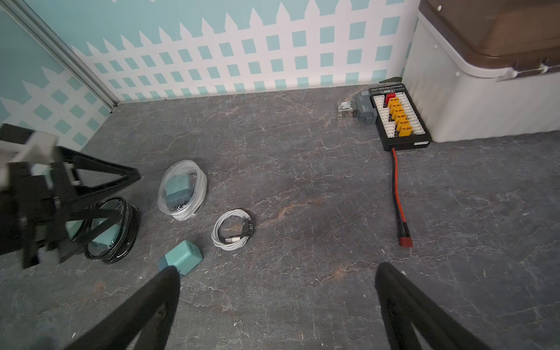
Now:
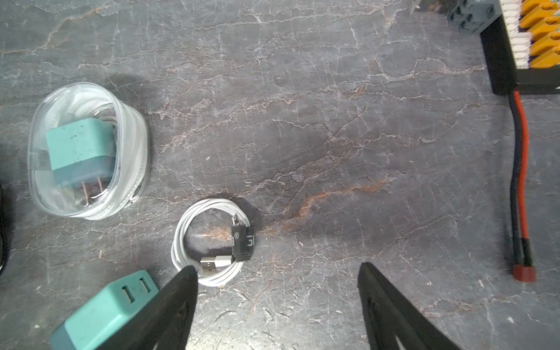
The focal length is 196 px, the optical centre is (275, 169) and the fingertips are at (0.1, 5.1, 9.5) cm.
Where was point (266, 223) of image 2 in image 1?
[260, 222]
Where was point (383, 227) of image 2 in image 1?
[324, 221]
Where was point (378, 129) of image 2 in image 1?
[321, 172]
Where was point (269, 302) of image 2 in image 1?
[259, 263]
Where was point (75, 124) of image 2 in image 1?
[179, 176]
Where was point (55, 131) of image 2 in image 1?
[171, 180]
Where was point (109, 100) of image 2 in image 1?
[194, 167]
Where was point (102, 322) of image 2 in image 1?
[181, 254]
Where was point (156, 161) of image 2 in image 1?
[209, 195]
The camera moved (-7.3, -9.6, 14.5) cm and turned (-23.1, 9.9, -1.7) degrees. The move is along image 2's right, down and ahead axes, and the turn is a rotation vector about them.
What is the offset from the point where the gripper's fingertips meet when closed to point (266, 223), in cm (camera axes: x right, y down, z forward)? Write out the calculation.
Same point in image 1: (260, 222)
Lens distortion: small
With the camera's turn undone = (260, 222) rotated by (23.1, -9.9, 1.7) degrees = (225, 141)
Disparity in y = 141 − 223 = -82 px
Pixels from centre = 141 − 169 = -28 px
Depth = (focal length × move down − pixels from centre × move ahead) ÷ disparity = (196 × (-9.6) − (-28) × 14.5) ÷ (-82) = (-1881.6 − (-406)) ÷ (-82) = -1475.6 ÷ (-82) = 18.0 cm
Right of the camera ≈ -0.8 cm
Down from the camera ≈ 4.6 cm
From the fingertips = (right, down, depth) − fingertips = (-0.8, 4.6, 18.0) − (0.1, 5.1, 9.5) = (-0.9, -0.5, 8.5) cm
Is that point where the fingertips would close? no
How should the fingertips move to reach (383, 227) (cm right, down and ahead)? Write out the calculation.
Same point in image 1: (324, 221)
Lens distortion: small
With the camera's turn undone = (324, 221) rotated by (23.1, -9.9, 1.7) degrees = (288, 141)
Disparity in x = 288 − 383 = -95 px
Pixels from centre = 288 − 275 = 13 px
Depth = (focal length × move right − pixels from centre × move ahead) ÷ disparity = (196 × (-7.3) − 13 × 14.5) ÷ (-95) = (-1430.8 − 188.5) ÷ (-95) = -1619.3 ÷ (-95) = 17.0 cm
Right of the camera ≈ 9.4 cm
Down from the camera ≈ 4.8 cm
From the fingertips = (right, down, depth) − fingertips = (9.4, 4.8, 17.0) − (0.1, 5.1, 9.5) = (9.3, -0.3, 7.5) cm
Is that point where the fingertips would close? no
